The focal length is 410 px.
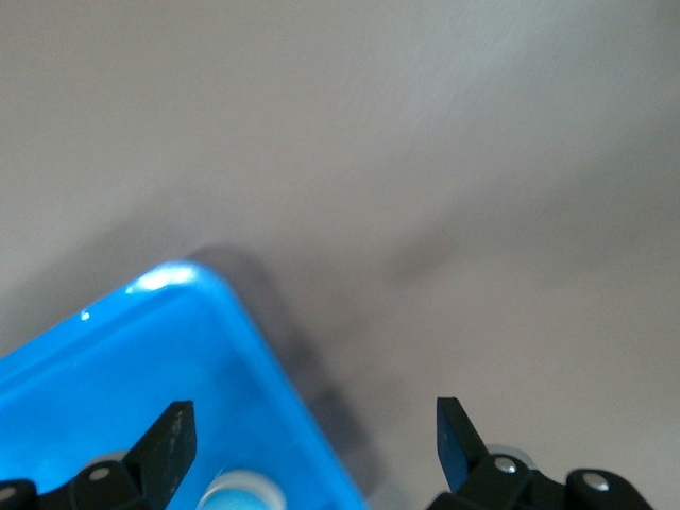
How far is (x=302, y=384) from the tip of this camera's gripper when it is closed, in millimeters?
132

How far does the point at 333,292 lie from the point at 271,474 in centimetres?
15.0

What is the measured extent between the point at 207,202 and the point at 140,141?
5.8cm

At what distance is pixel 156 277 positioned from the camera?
24.6 cm

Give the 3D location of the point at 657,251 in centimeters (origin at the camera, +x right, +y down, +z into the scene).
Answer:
(19.4, -0.3, 25.1)

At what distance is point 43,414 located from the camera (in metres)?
0.31

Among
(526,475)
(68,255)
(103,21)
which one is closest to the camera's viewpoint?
(526,475)

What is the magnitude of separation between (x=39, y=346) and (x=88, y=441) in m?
0.10

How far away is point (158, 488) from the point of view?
0.12 m

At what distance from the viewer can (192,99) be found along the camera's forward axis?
0.26 metres

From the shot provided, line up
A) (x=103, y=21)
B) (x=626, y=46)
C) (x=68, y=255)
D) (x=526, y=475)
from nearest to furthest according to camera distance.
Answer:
(x=526, y=475) < (x=626, y=46) < (x=103, y=21) < (x=68, y=255)

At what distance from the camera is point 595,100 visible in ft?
0.78

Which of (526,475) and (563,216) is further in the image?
(563,216)

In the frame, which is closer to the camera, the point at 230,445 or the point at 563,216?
the point at 563,216

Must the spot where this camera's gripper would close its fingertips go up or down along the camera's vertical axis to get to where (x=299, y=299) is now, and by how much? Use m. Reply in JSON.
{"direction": "up", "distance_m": 0.031}

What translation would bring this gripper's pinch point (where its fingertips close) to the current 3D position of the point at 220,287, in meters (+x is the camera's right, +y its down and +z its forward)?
(-0.063, -0.041, 0.084)

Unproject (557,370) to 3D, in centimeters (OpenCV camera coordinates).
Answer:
(14.3, 7.6, 27.2)

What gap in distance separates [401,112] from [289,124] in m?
0.07

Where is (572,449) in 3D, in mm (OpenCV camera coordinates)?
(160, 134, 283)

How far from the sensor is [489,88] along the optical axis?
241 millimetres

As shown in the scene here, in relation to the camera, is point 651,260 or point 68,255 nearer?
point 651,260

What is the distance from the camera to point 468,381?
28.0 centimetres

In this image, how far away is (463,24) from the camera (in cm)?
23.5

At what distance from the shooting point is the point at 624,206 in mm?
248

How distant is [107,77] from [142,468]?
24.5 centimetres

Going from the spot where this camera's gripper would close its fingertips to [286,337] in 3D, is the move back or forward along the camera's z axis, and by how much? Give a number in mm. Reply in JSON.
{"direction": "forward", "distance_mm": 121}

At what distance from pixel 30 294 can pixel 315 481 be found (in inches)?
9.77
